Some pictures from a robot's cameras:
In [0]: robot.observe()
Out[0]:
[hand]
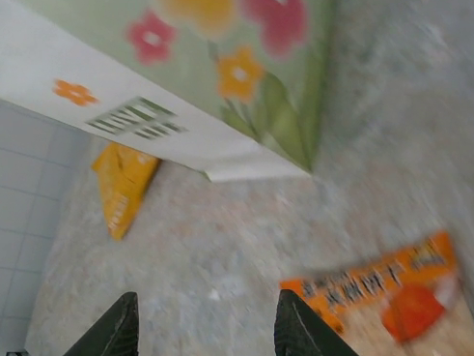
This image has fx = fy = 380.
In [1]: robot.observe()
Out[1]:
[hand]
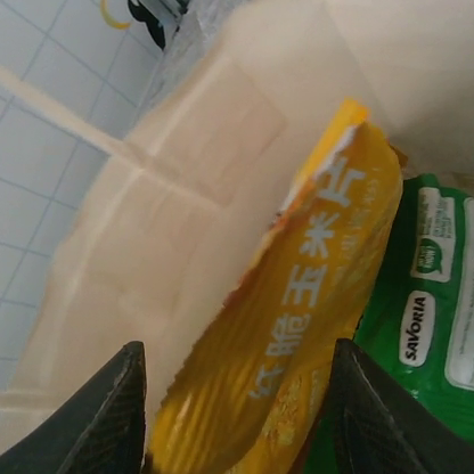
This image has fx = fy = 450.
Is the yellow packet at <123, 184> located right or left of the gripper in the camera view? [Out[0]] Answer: Left
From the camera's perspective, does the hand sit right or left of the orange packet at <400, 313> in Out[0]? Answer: Left
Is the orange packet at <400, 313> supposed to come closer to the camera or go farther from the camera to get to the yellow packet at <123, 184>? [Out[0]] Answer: Farther
